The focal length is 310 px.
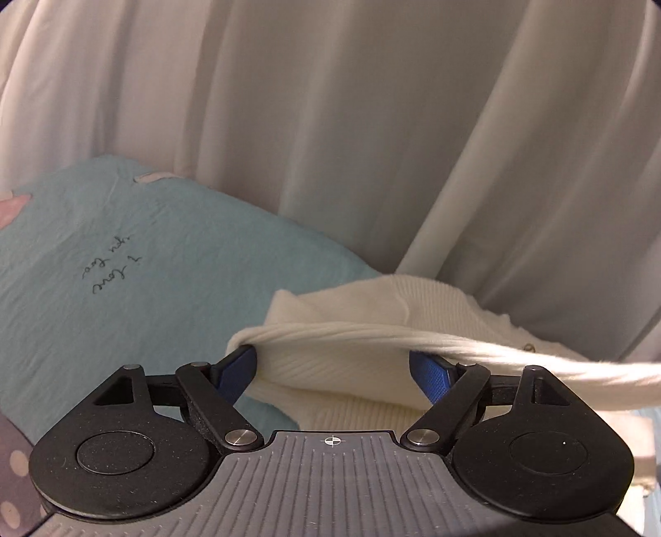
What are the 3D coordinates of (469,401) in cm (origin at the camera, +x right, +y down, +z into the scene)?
(3.8, 3.5, 7.3)

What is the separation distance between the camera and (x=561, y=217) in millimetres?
304

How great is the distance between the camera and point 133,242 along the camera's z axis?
0.840 ft

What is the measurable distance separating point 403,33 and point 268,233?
0.889ft

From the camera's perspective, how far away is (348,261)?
1.093 feet

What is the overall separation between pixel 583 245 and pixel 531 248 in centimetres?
8.4

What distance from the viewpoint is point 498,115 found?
248 millimetres

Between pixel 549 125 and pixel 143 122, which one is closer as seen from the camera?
pixel 549 125

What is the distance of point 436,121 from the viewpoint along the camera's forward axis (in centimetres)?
29.2

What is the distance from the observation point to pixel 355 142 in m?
0.328

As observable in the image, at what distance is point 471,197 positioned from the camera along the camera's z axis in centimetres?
31.4

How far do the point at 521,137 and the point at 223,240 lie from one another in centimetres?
34.4

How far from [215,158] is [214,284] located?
234 millimetres

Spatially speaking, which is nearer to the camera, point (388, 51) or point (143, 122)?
point (388, 51)

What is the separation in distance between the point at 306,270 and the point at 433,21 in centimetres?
30.3

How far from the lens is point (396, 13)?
0.231 metres

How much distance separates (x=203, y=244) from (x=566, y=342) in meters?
0.553

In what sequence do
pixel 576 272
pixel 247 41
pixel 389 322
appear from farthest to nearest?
pixel 576 272, pixel 247 41, pixel 389 322

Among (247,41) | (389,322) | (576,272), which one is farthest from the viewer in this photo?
(576,272)

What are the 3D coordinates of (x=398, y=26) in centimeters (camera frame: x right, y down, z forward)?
(7.0, -25.9, 23.9)

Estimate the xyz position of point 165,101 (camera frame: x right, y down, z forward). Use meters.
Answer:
(-0.245, -0.252, 0.350)

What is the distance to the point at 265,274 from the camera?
0.279 meters

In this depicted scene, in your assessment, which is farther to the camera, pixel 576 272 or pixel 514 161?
pixel 576 272
